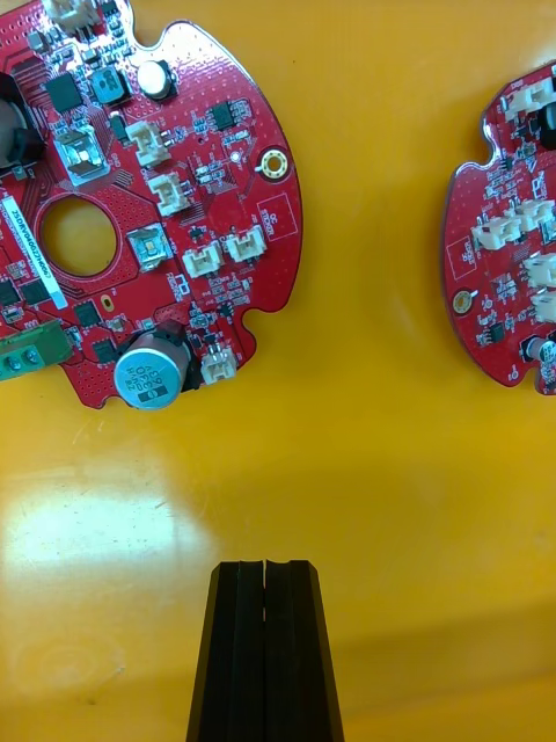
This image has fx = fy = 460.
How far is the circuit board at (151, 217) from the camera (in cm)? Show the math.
Actual size ~ 7.8 cm
Endpoints: (151, 48), (151, 408)
Apparent size = 408 - 48 = 360 px
Depth = focal length * actual size / apparent size = 460 * 7.8 / 360 = 10.0 cm
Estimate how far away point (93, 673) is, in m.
0.162
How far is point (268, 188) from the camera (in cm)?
10.5
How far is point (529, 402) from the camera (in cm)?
15.4
